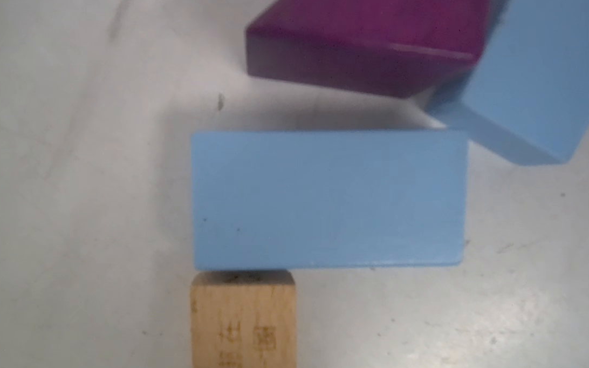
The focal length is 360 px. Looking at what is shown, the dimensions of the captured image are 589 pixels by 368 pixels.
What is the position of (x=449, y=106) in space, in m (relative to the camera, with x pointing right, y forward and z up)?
(0.032, 0.085, 0.015)

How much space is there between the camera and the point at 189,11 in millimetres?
85

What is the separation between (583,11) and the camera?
85 mm

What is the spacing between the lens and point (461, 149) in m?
0.08

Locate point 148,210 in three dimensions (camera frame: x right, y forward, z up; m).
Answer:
(-0.036, 0.085, -0.006)

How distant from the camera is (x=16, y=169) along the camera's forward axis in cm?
8.0

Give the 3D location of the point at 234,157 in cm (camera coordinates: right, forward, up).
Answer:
(-1.3, 7.3, 0.5)

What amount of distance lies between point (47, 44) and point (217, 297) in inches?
2.69

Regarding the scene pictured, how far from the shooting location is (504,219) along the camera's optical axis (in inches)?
3.92

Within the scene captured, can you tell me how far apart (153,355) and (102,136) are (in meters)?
0.05

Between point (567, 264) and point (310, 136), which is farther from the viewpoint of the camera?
point (567, 264)

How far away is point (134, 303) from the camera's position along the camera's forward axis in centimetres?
8.6

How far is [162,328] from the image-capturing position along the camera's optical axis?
87mm

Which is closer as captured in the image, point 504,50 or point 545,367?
point 504,50

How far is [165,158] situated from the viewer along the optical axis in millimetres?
85

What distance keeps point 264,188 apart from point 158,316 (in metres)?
0.04

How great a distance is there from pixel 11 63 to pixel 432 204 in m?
0.10

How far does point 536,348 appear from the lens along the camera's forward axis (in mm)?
103

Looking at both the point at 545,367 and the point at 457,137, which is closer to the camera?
the point at 457,137

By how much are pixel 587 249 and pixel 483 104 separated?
5.1cm

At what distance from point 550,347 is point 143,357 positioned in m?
0.11
